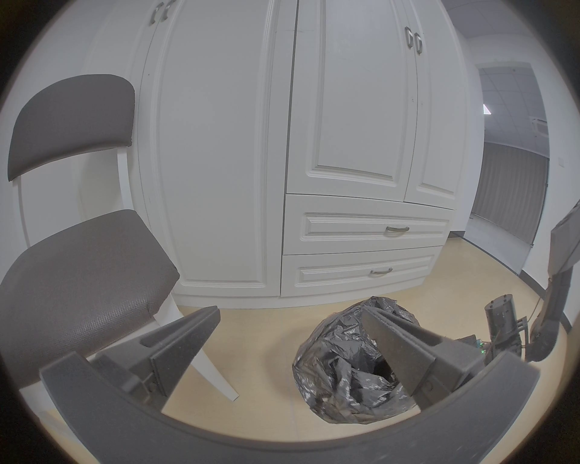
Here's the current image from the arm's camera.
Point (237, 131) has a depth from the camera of 31.2 centimetres.
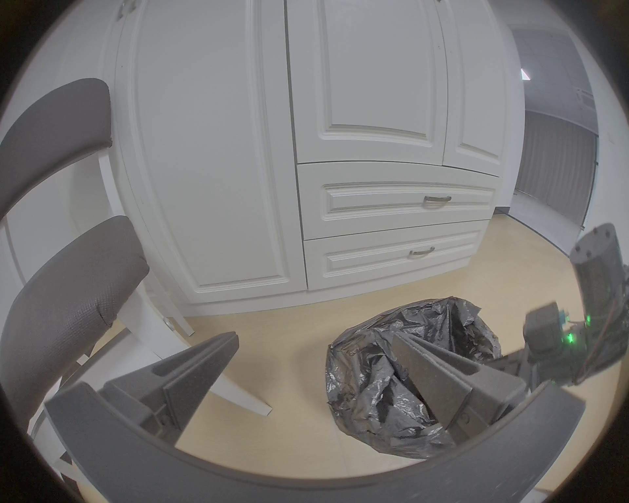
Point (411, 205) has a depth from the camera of 42.3 centimetres.
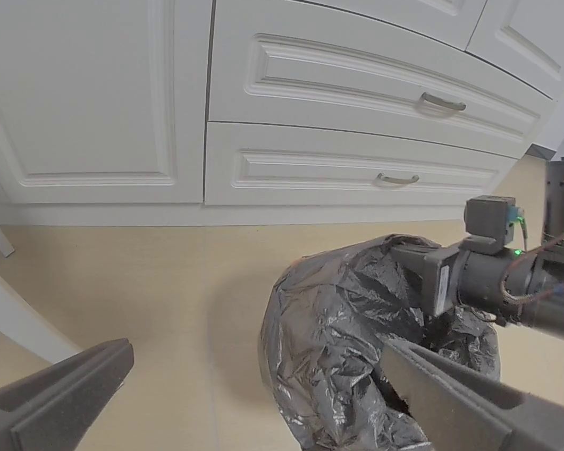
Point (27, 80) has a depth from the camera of 25.1 centimetres.
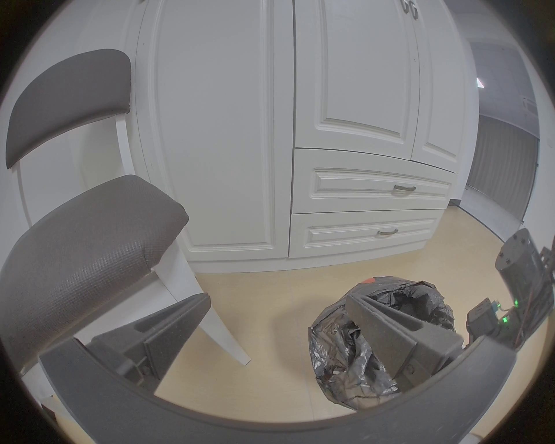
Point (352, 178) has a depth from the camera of 39.0 centimetres.
